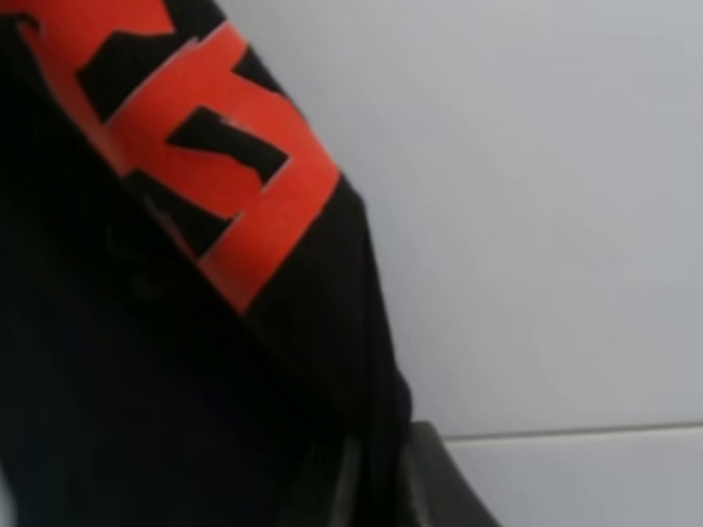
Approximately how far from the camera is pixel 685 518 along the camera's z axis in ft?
1.709

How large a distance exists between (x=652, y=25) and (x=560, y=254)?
5.90 inches

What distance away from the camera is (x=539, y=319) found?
0.523 m

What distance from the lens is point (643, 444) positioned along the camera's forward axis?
0.520 metres

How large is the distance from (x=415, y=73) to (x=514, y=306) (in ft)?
0.552

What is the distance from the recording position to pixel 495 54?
0.504m

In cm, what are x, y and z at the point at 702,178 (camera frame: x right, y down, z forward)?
(21.4, -5.2, 48.4)

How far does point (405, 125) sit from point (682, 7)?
180 millimetres

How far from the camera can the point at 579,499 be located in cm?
53.9

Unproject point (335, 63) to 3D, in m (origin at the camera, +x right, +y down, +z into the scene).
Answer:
(-0.011, -0.135, 0.527)

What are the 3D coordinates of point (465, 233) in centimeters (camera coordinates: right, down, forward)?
(7.7, -2.0, 52.7)

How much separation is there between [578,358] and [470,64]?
0.205 m

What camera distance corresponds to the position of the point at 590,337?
51.6 cm

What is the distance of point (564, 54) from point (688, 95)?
7.8 centimetres

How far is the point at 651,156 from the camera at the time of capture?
489 millimetres

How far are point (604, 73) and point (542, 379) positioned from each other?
0.202 meters

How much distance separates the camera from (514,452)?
1.792 feet

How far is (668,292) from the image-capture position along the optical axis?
498 mm
